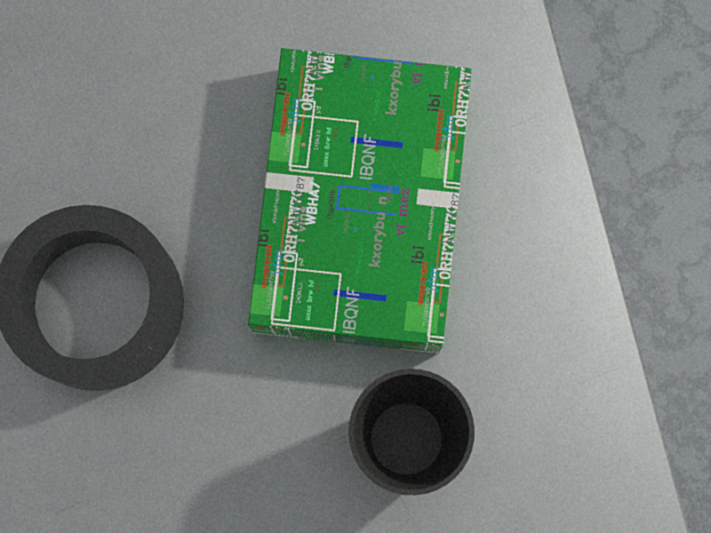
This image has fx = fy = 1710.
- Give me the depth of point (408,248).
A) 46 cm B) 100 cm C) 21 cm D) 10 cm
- B) 100 cm
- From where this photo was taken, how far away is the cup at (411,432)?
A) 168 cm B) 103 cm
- B) 103 cm
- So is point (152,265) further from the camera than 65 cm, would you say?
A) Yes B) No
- A) Yes
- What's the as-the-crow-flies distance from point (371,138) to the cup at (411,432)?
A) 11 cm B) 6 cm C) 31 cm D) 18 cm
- D) 18 cm
